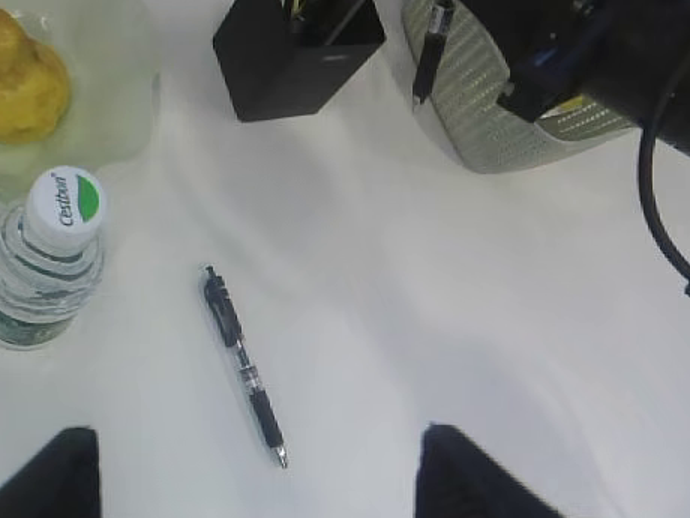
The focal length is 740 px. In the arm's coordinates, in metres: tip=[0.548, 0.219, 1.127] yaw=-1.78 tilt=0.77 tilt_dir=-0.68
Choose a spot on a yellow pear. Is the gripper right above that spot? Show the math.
Yellow pear: pixel (3, 80)
Going straight down, the gripper lands at: (10, 505)
Gap right in the image ~ -0.033 m
Gap up in the image ~ 0.237 m
Image right, in the arm's axes = (cos(yaw), sin(yaw)) = (cos(-1.78), sin(-1.78)) = (-0.208, -0.978)
Image up, in the arm's axes = (-sin(yaw), cos(yaw)) = (0.978, -0.208)
Move = gap right * image right + gap up * image up = -0.033 * (-0.208, -0.978) + 0.237 * (0.978, -0.208) = (0.239, -0.017) m
Target = tip + move = (0.548, 0.219) + (0.239, -0.017) = (0.787, 0.202) m
Distance to move = sqrt(0.239**2 + (-0.017)**2) = 0.240 m
Lined up (within 0.02 m)? 0.240 >= 0.02, so no
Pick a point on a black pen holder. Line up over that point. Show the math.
Black pen holder: pixel (281, 75)
Going straight down, the gripper lands at: (10, 505)
Gap right in the image ~ 0.145 m
Gap up in the image ~ 0.284 m
Image right, in the arm's axes = (cos(yaw), sin(yaw)) = (cos(-1.78), sin(-1.78)) = (-0.208, -0.978)
Image up, in the arm's axes = (-sin(yaw), cos(yaw)) = (0.978, -0.208)
Move = gap right * image right + gap up * image up = 0.145 * (-0.208, -0.978) + 0.284 * (0.978, -0.208) = (0.248, -0.201) m
Target = tip + move = (0.548, 0.219) + (0.248, -0.201) = (0.796, 0.018) m
Distance to move = sqrt(0.248**2 + (-0.201)**2) = 0.319 m
Already lined up (within 0.02 m)? 0.319 >= 0.02, so no
